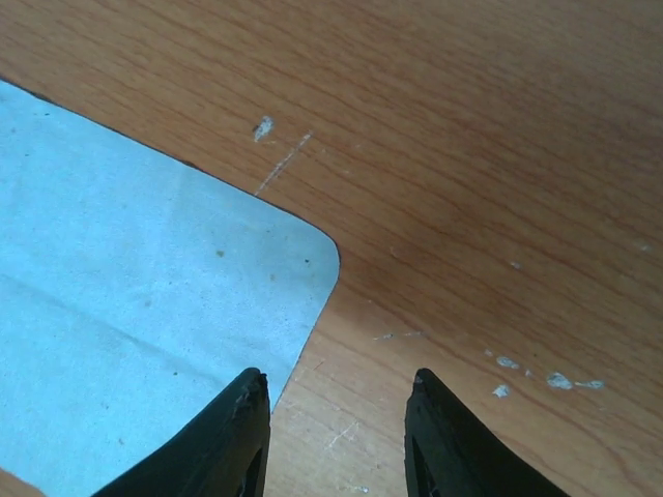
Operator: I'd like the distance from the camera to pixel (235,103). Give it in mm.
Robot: It's roughly 122 millimeters from the lens.
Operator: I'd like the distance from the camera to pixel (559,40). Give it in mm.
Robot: It's roughly 108 millimeters from the lens.
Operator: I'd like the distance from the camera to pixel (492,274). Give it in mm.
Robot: It's roughly 118 millimeters from the lens.
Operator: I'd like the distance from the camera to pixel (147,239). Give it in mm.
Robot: It's roughly 132 millimeters from the lens.
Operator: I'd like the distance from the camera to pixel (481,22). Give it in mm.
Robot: It's roughly 110 millimeters from the lens.
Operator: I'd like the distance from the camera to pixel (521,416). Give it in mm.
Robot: It's roughly 121 millimeters from the lens.
